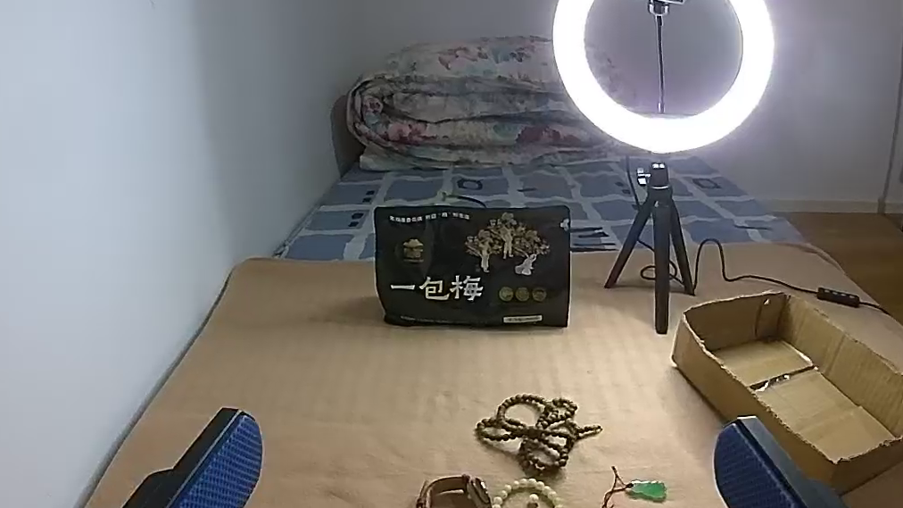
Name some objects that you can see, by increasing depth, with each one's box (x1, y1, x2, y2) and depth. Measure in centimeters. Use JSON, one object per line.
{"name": "green jade pendant", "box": [626, 480, 667, 503], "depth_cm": 42.1}
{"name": "black package bag", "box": [375, 205, 570, 327], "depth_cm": 67.0}
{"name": "floral folded quilt", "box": [348, 37, 624, 171], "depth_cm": 137.5}

